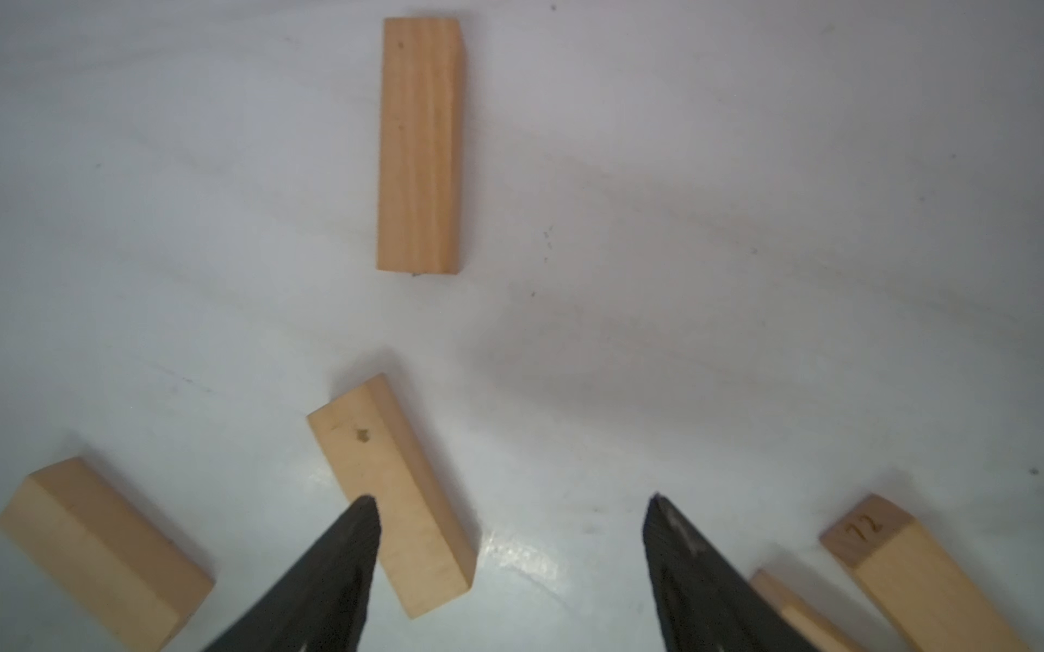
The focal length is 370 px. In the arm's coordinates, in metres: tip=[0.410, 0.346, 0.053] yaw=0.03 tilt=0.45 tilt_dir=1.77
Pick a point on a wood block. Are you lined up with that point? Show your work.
Wood block: pixel (78, 541)
Going straight down, the gripper lands at: (513, 452)
Gap right in the picture ≈ -0.158 m
Gap up in the picture ≈ -0.030 m
Picture right, in the arm's axes = (cos(yaw), sin(yaw)) = (cos(0.03), sin(0.03)) = (1.000, 0.030)
Picture up, in the arm's axes = (-sin(yaw), cos(yaw)) = (-0.030, 1.000)
Move = gap right × picture right + gap up × picture up = -0.158 × (1.000, 0.030) + (-0.030) × (-0.030, 1.000) = (-0.157, -0.035) m
Goal = tip + move = (0.410, 0.346) + (-0.157, -0.035) = (0.253, 0.311) m
Distance to move = √((-0.157)² + (-0.035)²) = 0.161 m
Lined up (within 0.02 m)? 0.161 ≥ 0.02, so no
